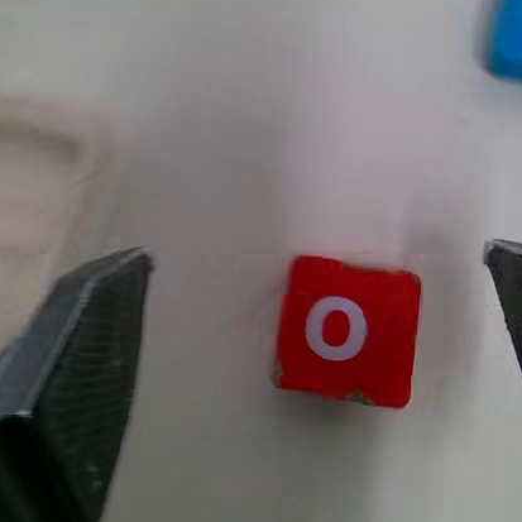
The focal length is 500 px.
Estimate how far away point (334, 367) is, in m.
0.110
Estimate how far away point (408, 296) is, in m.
0.113
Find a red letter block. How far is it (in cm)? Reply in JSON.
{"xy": [348, 329], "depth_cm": 11.1}
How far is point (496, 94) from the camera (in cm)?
13.0
